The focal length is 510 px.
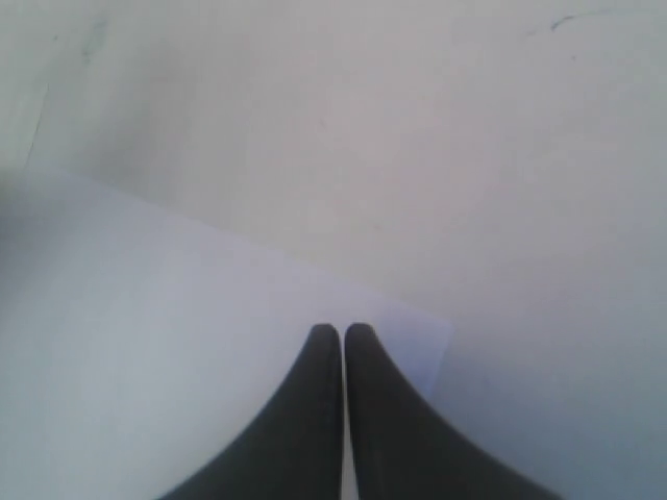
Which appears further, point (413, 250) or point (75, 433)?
point (75, 433)

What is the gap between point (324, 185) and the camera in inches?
6.02

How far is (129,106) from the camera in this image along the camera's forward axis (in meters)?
0.205

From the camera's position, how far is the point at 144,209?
0.184 meters

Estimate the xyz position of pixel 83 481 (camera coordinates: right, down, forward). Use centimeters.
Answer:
(-7.8, 7.9, 16.2)

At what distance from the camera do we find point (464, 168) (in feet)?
0.443

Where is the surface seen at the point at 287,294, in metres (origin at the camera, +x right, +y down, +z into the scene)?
(-0.013, 0.019, 0.148)

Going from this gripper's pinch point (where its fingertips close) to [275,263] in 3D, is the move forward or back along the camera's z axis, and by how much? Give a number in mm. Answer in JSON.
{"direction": "forward", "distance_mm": 33}

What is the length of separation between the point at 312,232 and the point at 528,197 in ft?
0.196

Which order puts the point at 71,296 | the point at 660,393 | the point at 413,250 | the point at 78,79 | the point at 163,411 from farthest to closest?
1. the point at 78,79
2. the point at 71,296
3. the point at 163,411
4. the point at 413,250
5. the point at 660,393

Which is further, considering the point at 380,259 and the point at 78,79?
the point at 78,79

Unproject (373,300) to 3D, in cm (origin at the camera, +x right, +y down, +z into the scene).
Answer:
(1.1, 1.9, 13.6)

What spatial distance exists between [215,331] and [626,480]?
109mm

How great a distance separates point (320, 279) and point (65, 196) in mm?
124

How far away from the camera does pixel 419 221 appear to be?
0.136 m

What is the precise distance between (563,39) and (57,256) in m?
0.187

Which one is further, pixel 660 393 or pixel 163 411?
pixel 163 411

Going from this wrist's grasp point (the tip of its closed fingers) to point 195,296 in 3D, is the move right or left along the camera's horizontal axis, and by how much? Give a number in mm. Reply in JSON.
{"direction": "left", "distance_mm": 45}

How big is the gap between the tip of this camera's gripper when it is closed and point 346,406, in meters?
0.025

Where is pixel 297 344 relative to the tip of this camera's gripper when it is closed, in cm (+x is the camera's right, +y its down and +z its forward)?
(-1.1, -0.2, 2.2)

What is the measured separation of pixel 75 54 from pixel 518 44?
0.632 feet

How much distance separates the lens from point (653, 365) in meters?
0.104

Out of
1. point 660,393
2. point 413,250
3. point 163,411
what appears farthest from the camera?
point 163,411

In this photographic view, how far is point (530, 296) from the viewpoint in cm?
11.8

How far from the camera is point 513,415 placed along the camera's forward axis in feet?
0.373

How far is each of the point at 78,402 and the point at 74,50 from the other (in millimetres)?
155

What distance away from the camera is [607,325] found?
11.0cm
